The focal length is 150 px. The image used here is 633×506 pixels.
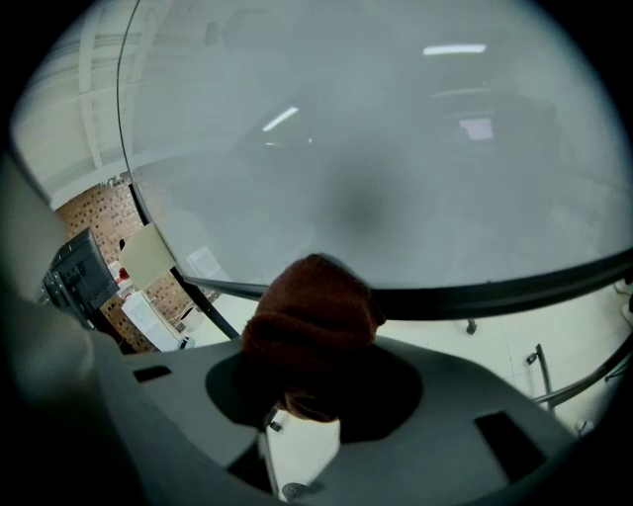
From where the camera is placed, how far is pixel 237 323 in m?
1.508

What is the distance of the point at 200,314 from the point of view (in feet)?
5.766

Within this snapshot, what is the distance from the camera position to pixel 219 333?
1485mm

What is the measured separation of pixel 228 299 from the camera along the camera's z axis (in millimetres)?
2021

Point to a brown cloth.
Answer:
(312, 316)

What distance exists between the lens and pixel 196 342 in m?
1.388
